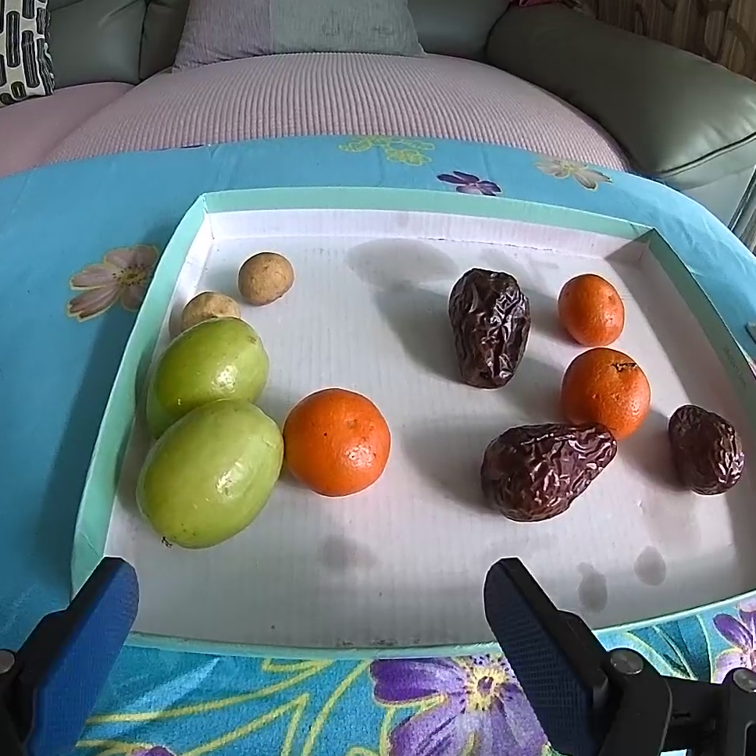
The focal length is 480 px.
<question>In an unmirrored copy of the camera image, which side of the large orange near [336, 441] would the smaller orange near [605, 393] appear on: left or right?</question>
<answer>right</answer>
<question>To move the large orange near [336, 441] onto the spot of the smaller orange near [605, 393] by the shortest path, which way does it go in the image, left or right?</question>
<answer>right</answer>
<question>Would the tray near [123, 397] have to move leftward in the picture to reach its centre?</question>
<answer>no</answer>
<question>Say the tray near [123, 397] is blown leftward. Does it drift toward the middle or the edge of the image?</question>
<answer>the edge</answer>
